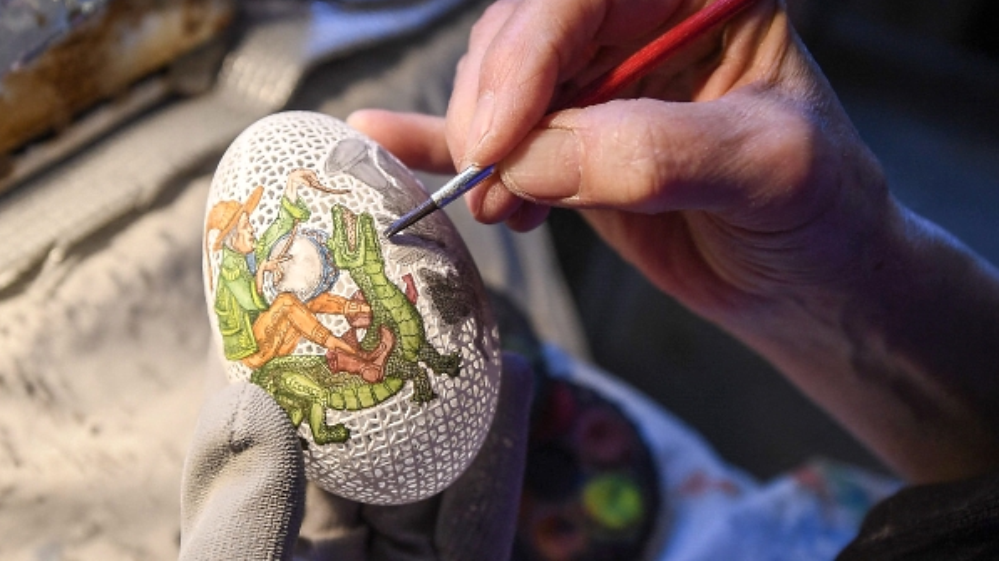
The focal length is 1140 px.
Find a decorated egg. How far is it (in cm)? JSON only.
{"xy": [350, 307], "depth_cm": 23.1}
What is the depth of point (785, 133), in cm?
21.3
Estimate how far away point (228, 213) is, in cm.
24.1
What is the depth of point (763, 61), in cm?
23.7
